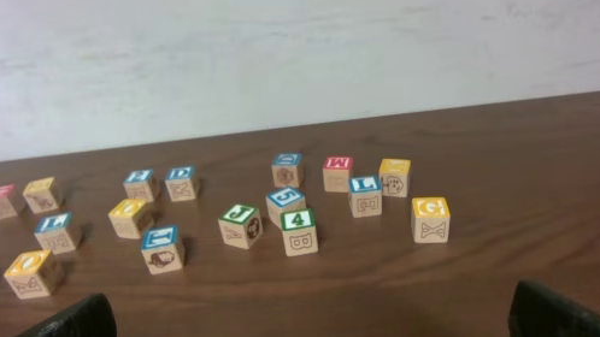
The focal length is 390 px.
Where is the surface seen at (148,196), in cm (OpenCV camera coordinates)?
(-18.1, 3.4, 46.7)

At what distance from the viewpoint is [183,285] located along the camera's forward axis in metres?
0.342

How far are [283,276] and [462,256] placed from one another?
6.12 inches

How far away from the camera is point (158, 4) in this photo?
536 millimetres

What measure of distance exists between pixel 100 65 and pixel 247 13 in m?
0.227

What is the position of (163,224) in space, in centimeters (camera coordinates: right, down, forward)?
(-15.0, 6.2, 42.9)

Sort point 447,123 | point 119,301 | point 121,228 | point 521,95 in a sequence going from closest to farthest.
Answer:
point 119,301, point 121,228, point 447,123, point 521,95

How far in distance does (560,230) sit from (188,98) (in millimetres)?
506

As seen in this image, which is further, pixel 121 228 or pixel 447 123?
pixel 447 123

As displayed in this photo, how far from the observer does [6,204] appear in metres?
0.468

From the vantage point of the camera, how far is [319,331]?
284mm

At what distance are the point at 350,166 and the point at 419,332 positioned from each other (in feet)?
0.661

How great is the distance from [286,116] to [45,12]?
0.359m

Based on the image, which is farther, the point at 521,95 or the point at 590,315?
the point at 521,95

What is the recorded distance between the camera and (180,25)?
1.806ft

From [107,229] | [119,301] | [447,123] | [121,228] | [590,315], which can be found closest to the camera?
[590,315]

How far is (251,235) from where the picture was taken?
37.5cm

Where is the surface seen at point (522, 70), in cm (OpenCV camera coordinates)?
(34.4, -15.2, 60.3)

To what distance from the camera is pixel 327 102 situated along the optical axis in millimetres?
614

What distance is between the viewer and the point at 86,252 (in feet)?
1.318

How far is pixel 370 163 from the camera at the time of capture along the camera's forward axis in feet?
1.626

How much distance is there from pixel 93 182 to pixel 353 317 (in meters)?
0.418

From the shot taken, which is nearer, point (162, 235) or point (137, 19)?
point (162, 235)
